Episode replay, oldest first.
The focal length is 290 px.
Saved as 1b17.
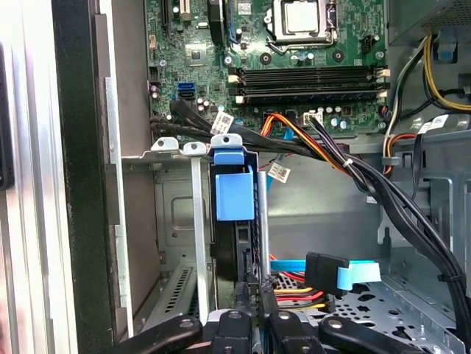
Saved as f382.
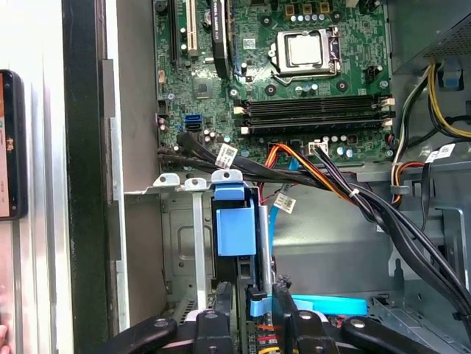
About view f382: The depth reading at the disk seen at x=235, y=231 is 162 mm.
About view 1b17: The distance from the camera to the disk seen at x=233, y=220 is 167 mm.
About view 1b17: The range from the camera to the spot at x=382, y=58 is 300 mm.
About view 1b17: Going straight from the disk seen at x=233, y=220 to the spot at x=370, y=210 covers 220 mm.
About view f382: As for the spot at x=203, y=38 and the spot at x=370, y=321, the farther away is the spot at x=203, y=38.
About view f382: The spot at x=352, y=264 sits 315 mm from the camera.
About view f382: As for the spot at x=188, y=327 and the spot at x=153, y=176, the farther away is the spot at x=153, y=176.
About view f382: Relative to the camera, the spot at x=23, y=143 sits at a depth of 322 mm.
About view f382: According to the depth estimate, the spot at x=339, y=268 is 316 mm from the camera.
